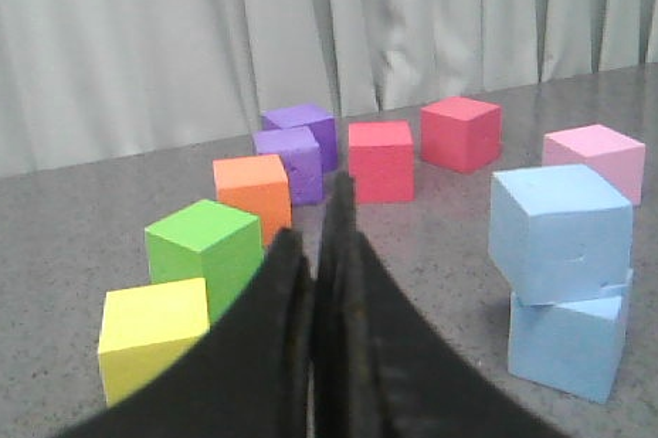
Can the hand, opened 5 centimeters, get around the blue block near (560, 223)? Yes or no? No
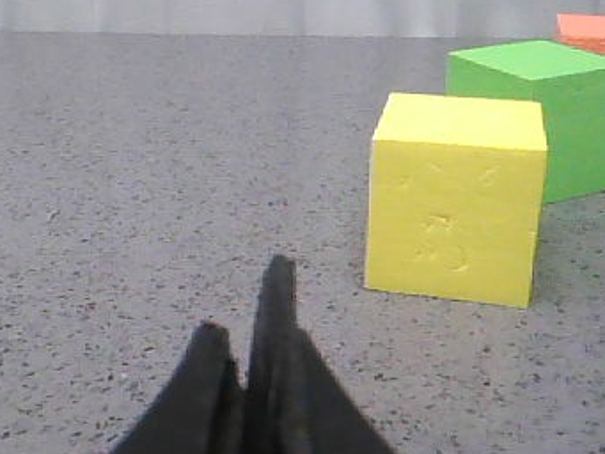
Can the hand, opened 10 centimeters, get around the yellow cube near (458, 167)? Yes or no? Yes
